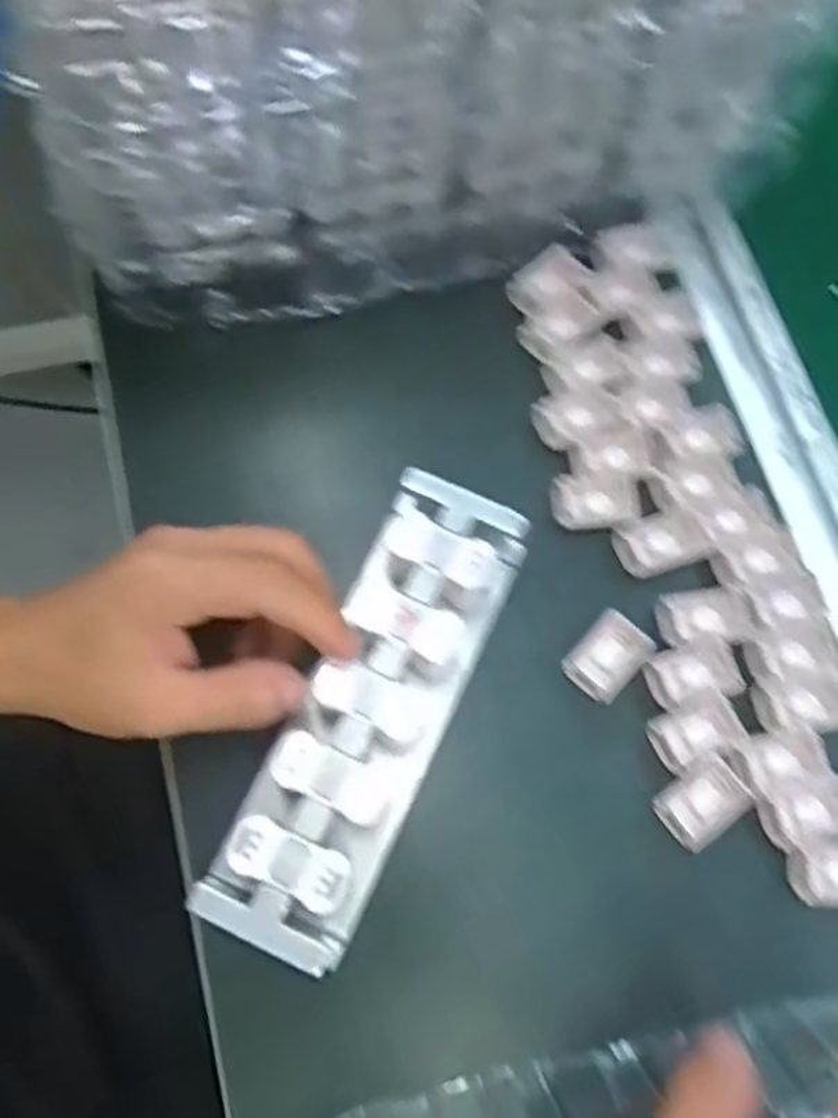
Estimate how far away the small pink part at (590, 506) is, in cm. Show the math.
Opposite edges: (550, 502), (640, 502)
True size ≈ 4.1 cm
Apparent size = 640 − 550 = 90 px
Focal length ≈ 860 px
Distance from the camera = focal length × true size ÷ apparent size = 860 × 4.1 ÷ 90 = 39.2 cm
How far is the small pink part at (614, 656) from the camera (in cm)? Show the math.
Opposite edges: (636, 626), (580, 690)
True size ≈ 3.7 cm
Apparent size = √((636 − 580)² + (690 − 626)²) = 85 px
Distance from the camera = focal length × true size ÷ apparent size = 860 × 3.7 ÷ 85 = 37.4 cm
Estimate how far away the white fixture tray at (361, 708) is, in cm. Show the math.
Opposite edges: (483, 496), (258, 949)
True size ≈ 20.2 cm
Apparent size = √((483 − 258)² + (949 − 496)²) = 506 px
Distance from the camera = focal length × true size ÷ apparent size = 860 × 20.2 ÷ 506 = 34.3 cm
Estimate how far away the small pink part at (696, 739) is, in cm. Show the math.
Opposite edges: (655, 753), (736, 713)
True size ≈ 3.8 cm
Apparent size = √((736 − 655)² + (753 − 713)²) = 90 px
Distance from the camera = focal length × true size ÷ apparent size = 860 × 3.8 ÷ 90 = 36.3 cm
